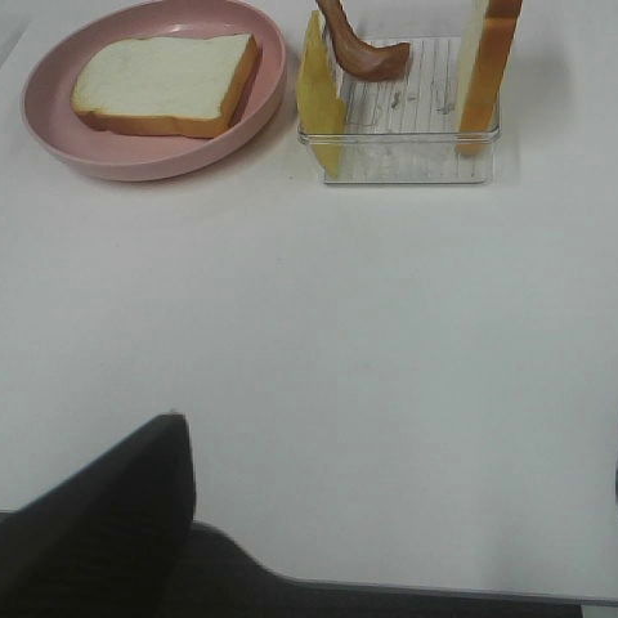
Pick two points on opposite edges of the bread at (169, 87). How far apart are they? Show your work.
Real size ≈ 13.0 cm
Edges: (72, 92), (245, 84)
Size in the image = sqrt((245 - 72)^2 + (92 - 84)^2) = 173 px
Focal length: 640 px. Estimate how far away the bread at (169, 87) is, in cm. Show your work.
Depth = focal length * real size / size in the image = 640 * 13.0 / 173 = 48.1 cm
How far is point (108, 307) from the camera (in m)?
0.409
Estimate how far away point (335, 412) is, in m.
0.355
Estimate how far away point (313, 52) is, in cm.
43.8
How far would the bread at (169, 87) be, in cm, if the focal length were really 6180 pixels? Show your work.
Depth = focal length * real size / size in the image = 6180 * 13.0 / 173 = 464.4 cm
